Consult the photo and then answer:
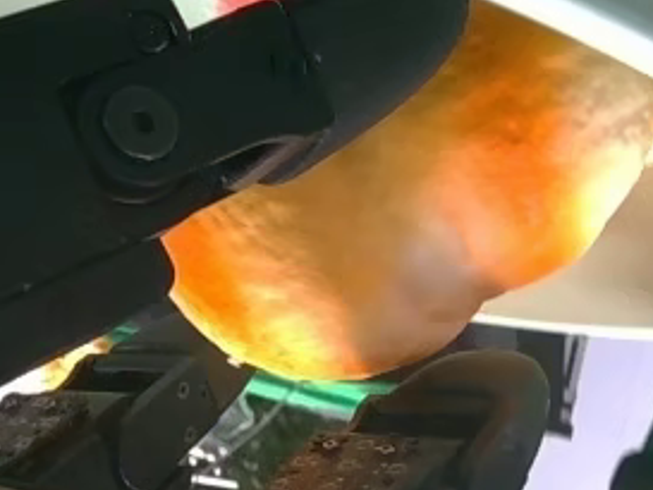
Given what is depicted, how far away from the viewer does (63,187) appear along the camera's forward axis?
0.255 ft

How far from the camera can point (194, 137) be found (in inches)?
3.25

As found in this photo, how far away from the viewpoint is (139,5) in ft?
0.274

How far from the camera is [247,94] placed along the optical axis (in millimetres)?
86

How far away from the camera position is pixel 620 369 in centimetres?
212.1

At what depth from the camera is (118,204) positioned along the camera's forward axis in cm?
8.0
